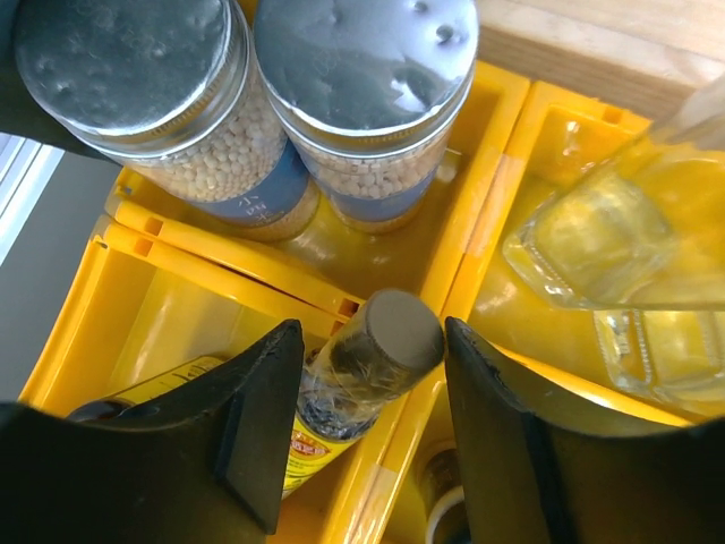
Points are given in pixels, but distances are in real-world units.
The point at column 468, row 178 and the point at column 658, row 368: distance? 0.135 metres
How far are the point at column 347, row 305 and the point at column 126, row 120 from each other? 0.100 metres
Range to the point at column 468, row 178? 0.180 metres
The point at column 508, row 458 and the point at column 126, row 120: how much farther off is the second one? 0.034 metres
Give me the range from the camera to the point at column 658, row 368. 0.212 metres
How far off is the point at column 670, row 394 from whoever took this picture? 0.212 metres
